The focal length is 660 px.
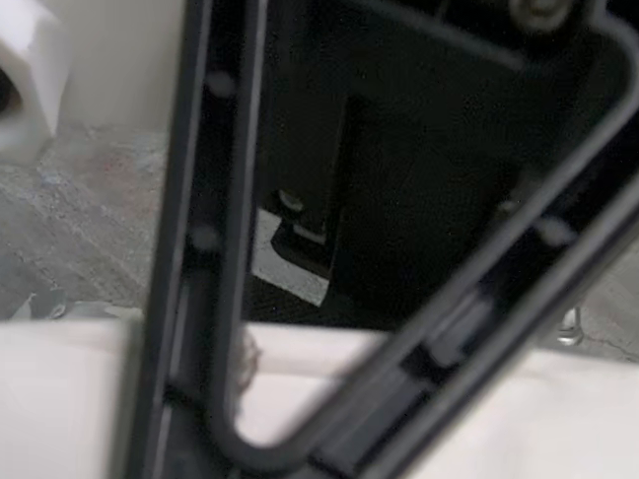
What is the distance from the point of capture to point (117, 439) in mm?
62

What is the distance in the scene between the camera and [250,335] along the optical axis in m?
0.07

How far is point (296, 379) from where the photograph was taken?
0.07 metres

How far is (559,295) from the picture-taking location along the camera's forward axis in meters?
0.07

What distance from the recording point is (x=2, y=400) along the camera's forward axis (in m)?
0.06

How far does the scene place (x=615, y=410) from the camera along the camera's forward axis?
6.6cm

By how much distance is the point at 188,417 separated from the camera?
6.1cm

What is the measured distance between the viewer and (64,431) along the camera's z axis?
6.2 centimetres

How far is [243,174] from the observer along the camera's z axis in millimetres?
70
